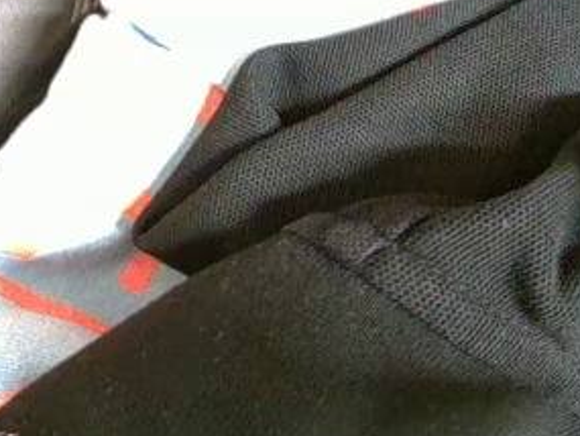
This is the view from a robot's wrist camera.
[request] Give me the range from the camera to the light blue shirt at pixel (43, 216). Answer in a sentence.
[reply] Its depth is about 5.3 inches.
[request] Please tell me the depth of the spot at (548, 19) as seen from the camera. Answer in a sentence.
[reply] Its depth is about 4.8 inches.
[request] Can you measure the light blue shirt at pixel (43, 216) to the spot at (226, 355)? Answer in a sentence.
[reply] My estimate is 1.9 inches.
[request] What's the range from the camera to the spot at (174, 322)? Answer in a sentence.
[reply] It's roughly 4.5 inches from the lens.
